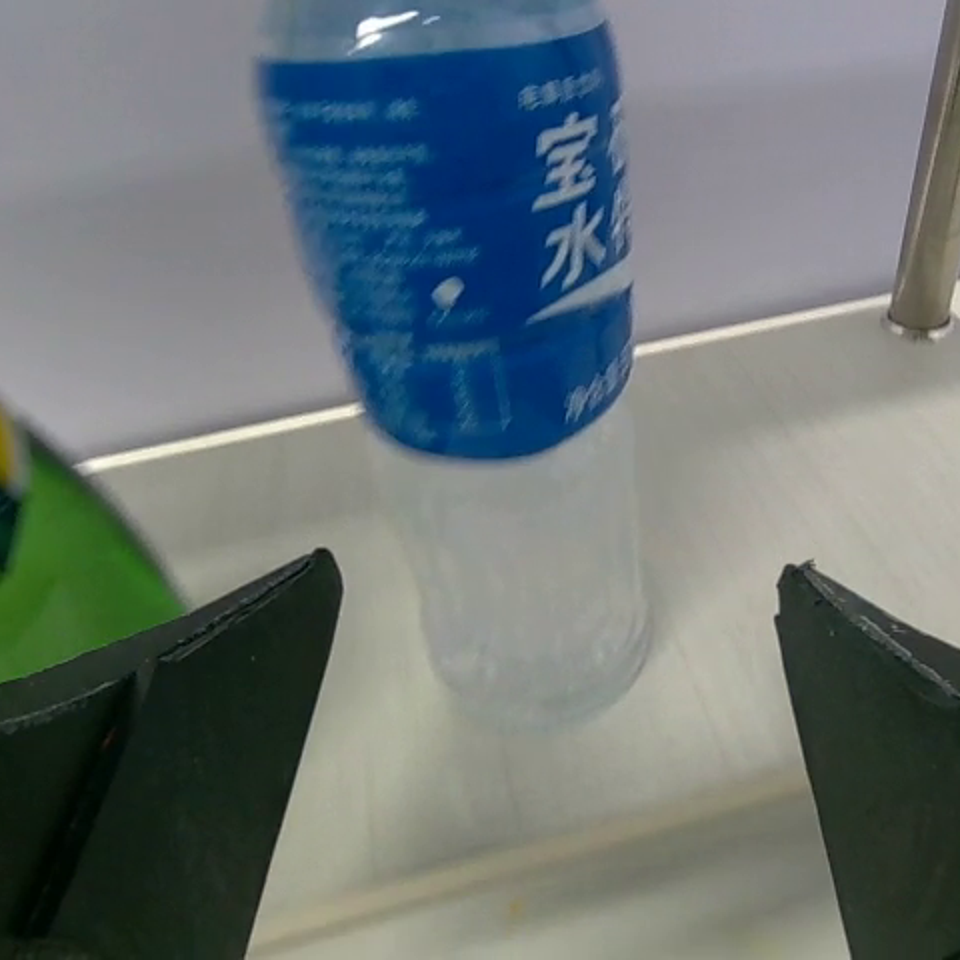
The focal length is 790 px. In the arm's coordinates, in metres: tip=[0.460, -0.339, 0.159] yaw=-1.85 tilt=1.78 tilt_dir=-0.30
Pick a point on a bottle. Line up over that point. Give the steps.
Bottle: pixel (445, 135)
Spot straight below the gripper: (580, 790)
Error right in the image ≈ -0.010 m
Error up in the image ≈ 0.014 m
Image right, in the arm's axes = (cos(yaw), sin(yaw)) = (cos(-1.85), sin(-1.85)) = (-0.276, -0.961)
Image up, in the arm's axes = (-sin(yaw), cos(yaw)) = (0.961, -0.276)
Move = error right × image right + error up × image up = -0.010 × (-0.276, -0.961) + 0.014 × (0.961, -0.276) = (0.016, 0.006) m
Target = tip + move = (0.460, -0.339) + (0.016, 0.006) = (0.476, -0.333) m
Length of the move = √(0.016² + 0.006²) = 0.017 m
Lined up already (within 0.02 m)? 0.017 < 0.02, so yes
